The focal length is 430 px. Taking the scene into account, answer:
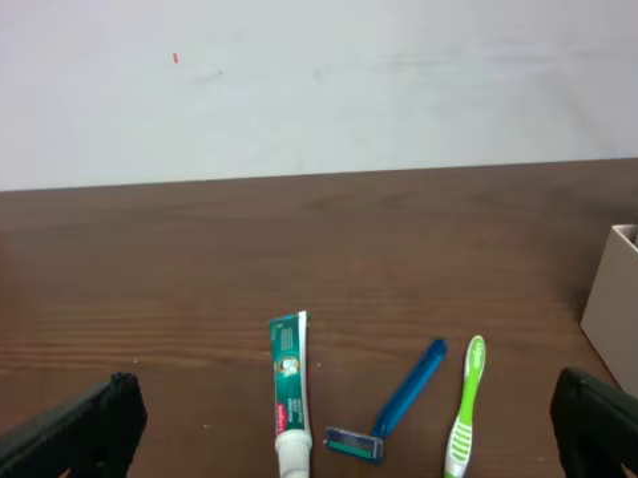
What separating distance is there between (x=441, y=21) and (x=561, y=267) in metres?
0.32

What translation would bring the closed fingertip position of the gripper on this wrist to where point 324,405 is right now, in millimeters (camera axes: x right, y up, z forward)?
(1, -78, 194)

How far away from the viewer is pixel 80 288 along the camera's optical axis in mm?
429

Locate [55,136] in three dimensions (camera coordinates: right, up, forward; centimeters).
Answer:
(-36.0, 14.1, 60.0)

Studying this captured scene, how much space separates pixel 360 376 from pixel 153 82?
1.498 ft

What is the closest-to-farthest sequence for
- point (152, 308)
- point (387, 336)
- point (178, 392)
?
1. point (178, 392)
2. point (387, 336)
3. point (152, 308)

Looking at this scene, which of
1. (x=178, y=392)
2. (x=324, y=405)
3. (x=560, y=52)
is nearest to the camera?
(x=324, y=405)

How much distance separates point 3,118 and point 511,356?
675 mm

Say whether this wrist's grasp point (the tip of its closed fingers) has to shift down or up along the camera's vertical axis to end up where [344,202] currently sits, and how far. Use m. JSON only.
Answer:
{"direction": "up", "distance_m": 0.080}

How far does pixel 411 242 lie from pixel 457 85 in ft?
0.77

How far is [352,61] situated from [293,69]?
75 mm

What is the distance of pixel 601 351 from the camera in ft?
0.97

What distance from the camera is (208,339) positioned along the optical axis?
1.160 feet

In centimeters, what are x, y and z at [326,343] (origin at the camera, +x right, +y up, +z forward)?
(0.6, -8.2, 33.9)

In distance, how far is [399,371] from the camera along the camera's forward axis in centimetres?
30.8

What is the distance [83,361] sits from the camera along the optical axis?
1.128 ft

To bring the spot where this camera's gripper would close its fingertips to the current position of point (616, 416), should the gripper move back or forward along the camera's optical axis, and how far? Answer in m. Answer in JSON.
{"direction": "back", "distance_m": 0.023}

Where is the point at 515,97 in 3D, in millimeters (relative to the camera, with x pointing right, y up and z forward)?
(255, 184, 549)

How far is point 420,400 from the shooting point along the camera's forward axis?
28.6 centimetres

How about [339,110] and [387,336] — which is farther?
[339,110]

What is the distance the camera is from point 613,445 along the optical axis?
7.2 cm

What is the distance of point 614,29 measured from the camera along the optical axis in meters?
0.50

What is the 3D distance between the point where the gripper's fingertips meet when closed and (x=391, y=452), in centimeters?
19.1

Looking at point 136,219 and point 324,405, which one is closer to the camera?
point 324,405

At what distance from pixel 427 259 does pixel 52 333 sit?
0.34m

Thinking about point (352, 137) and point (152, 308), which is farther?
point (352, 137)

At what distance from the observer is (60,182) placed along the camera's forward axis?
2.101 ft
